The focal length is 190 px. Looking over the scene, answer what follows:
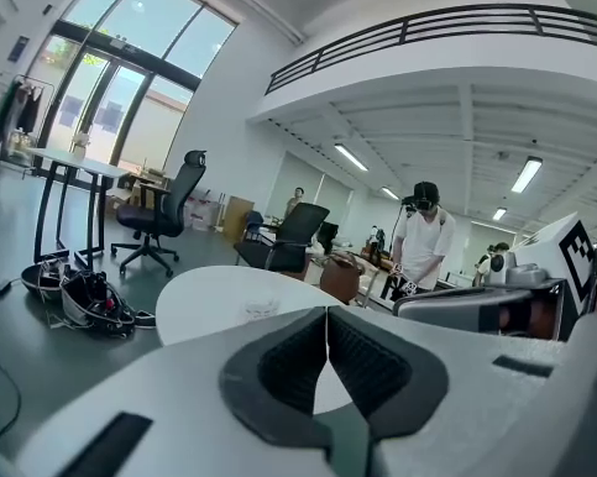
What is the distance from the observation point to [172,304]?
33.8cm

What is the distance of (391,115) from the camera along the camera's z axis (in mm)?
2175

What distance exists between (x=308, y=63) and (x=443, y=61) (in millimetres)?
2697

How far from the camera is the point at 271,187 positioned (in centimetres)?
449.2

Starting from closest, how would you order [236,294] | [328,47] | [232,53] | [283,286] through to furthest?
[236,294] → [283,286] → [328,47] → [232,53]

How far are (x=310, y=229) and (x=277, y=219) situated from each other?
330.9 cm

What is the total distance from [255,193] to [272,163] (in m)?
0.84

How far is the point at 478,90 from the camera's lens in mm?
993

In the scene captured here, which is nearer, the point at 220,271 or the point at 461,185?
the point at 220,271

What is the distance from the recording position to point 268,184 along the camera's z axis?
14.570ft

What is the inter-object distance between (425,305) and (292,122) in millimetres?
4421

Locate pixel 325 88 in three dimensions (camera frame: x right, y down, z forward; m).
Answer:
(0.302, -1.913, 1.913)

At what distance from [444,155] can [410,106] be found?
53.15 inches

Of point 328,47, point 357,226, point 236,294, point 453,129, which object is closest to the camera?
point 236,294

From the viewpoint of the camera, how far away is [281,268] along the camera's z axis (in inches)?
57.77

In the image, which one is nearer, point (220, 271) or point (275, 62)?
point (220, 271)

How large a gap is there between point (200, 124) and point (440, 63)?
4016 millimetres

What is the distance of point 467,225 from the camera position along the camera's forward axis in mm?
4219

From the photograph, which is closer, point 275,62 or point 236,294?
point 236,294

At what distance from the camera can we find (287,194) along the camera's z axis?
16.065ft

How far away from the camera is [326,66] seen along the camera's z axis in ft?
7.03

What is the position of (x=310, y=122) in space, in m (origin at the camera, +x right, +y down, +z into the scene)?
(0.207, -2.359, 3.371)

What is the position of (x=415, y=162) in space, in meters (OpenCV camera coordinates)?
(2.484, -1.589, 3.275)
